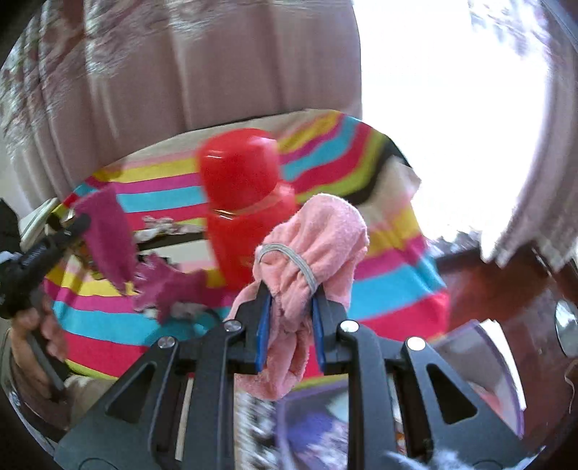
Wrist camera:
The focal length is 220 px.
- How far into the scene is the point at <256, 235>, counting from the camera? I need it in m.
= 0.228
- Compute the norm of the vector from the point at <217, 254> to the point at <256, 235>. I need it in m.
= 0.068
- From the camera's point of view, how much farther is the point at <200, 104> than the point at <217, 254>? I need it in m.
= 0.253
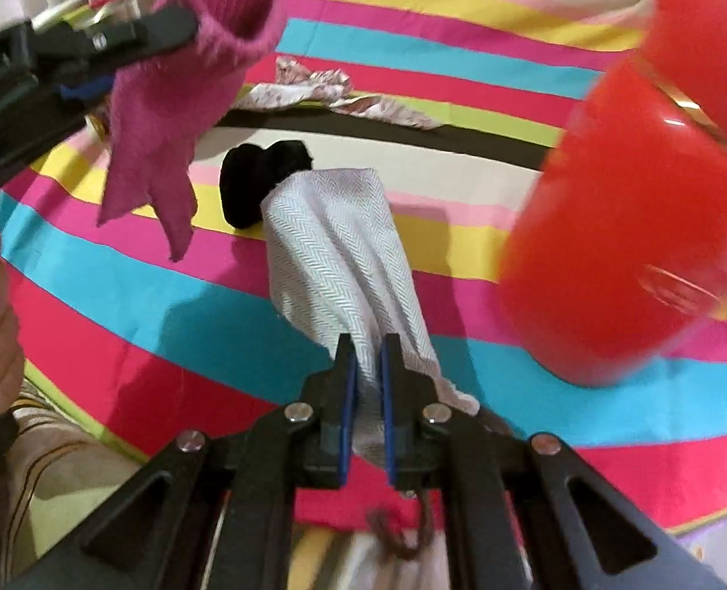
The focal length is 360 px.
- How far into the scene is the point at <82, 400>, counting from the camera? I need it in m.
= 0.195
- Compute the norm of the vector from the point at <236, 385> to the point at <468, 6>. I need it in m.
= 0.511
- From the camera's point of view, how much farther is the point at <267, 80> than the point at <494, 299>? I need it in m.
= 0.140
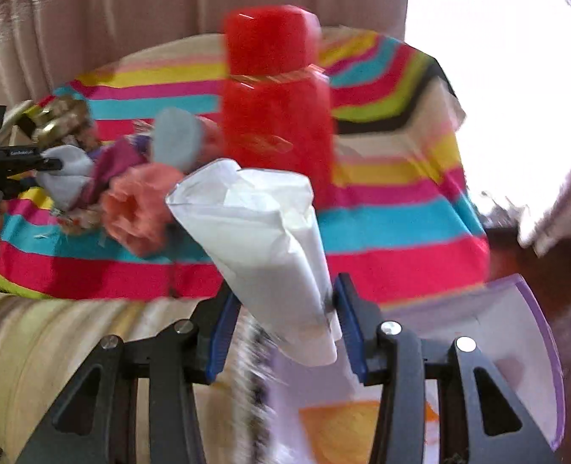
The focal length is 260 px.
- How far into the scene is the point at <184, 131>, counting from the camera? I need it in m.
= 0.334
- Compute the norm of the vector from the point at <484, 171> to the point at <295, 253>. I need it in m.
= 1.082
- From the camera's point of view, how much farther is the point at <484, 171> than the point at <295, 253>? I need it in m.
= 0.712
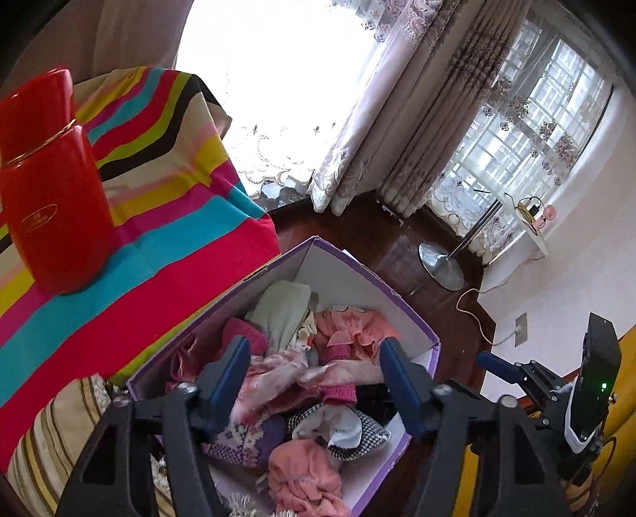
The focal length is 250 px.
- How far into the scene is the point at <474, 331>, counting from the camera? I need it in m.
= 1.204
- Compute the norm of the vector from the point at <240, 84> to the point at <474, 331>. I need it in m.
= 1.643
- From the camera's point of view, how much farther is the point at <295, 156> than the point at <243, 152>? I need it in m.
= 0.239
